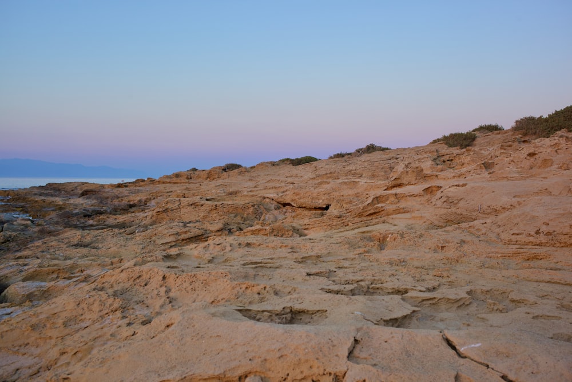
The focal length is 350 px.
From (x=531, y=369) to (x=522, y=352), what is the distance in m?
0.17

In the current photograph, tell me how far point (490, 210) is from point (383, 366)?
5095 millimetres

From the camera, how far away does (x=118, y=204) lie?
14.0m

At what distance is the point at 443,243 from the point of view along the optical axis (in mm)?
5590

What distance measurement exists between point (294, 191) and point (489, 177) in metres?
5.21

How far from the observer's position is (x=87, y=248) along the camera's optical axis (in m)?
7.59

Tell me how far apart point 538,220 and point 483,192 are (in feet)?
5.59

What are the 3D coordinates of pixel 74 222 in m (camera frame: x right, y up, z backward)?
(-6.72, -1.00, -11.24)

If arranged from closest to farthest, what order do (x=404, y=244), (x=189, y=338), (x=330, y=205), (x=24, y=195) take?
(x=189, y=338), (x=404, y=244), (x=330, y=205), (x=24, y=195)

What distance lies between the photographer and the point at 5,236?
30.2 ft

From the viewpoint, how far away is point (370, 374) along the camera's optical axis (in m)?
2.29

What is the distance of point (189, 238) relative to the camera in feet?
26.0

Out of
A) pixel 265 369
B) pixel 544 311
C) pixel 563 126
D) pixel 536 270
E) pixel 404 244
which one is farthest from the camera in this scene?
pixel 563 126

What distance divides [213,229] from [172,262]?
2.83m

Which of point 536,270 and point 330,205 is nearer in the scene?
point 536,270

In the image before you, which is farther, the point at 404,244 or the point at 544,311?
the point at 404,244

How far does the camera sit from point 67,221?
1138 centimetres

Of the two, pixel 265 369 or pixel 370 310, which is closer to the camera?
pixel 265 369

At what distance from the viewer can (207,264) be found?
5.25 meters

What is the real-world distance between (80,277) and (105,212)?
8320 mm

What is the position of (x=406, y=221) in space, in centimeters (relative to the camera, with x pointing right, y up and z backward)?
(243, -62, -711)

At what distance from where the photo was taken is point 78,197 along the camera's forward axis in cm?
1636

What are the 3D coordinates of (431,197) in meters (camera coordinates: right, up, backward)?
(3.26, -0.14, -7.93)
